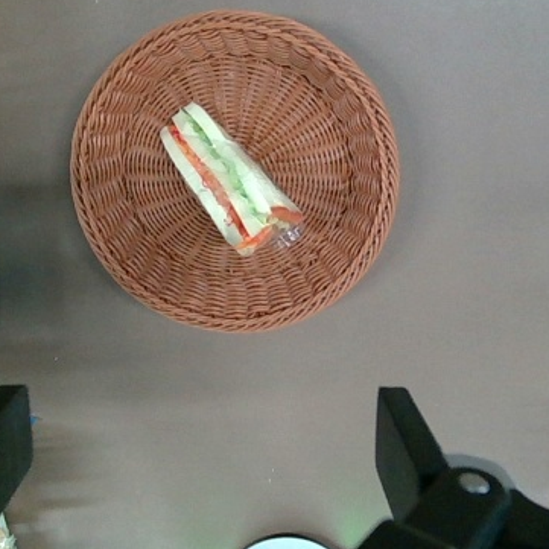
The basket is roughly 28.9cm across.
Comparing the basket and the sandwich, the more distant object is the basket.
